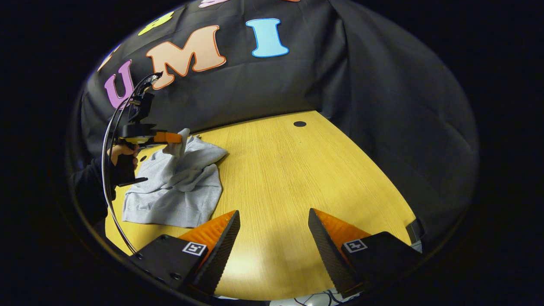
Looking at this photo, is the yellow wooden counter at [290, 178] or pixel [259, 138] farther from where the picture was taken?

The farther one is pixel [259, 138].

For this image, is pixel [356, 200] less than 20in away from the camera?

yes

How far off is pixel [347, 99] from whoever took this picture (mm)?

Looks like 642mm.

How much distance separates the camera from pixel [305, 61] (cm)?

That's 51.0cm.

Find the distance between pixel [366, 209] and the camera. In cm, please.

The camera is 24.4cm from pixel [366, 209].

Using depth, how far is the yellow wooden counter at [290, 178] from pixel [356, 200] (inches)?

They're about 7.2in apart.

